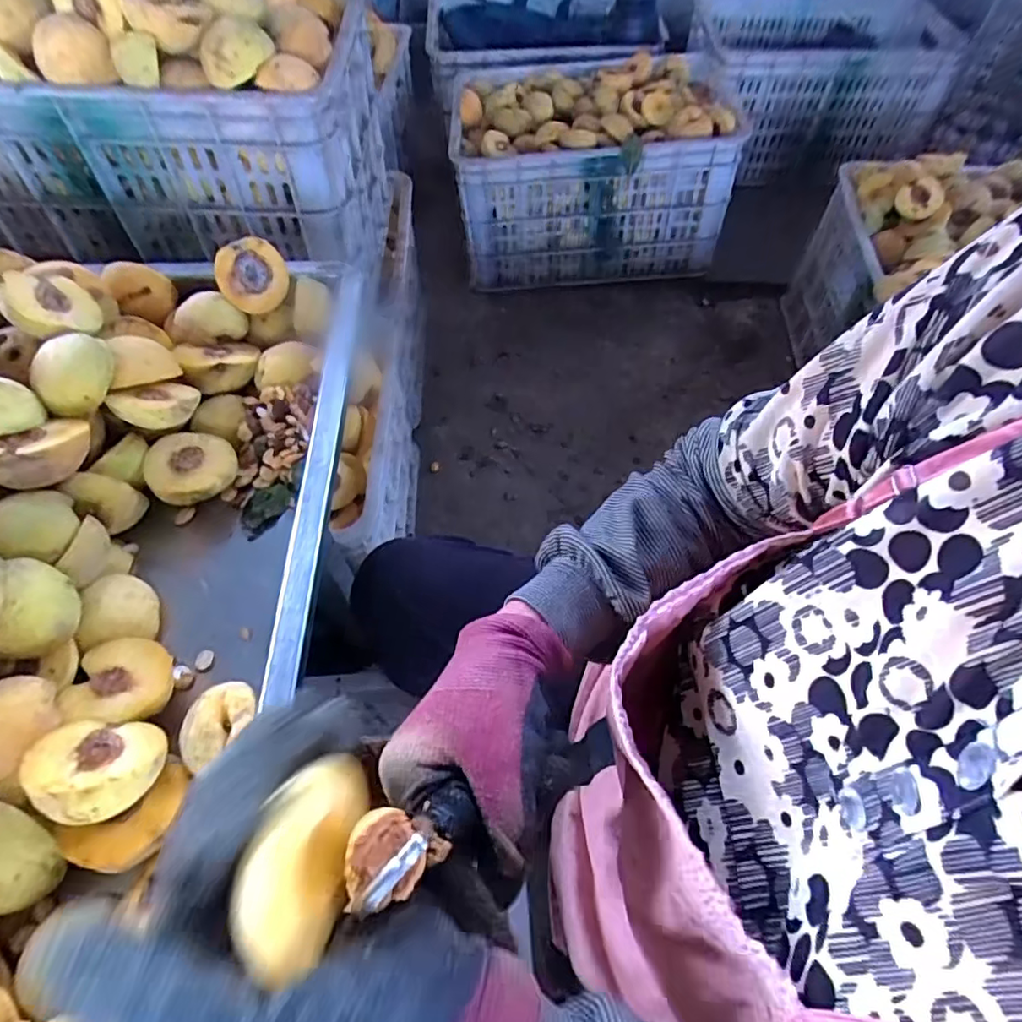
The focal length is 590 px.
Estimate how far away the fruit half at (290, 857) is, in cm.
20.2
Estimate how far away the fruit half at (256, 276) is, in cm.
56.1
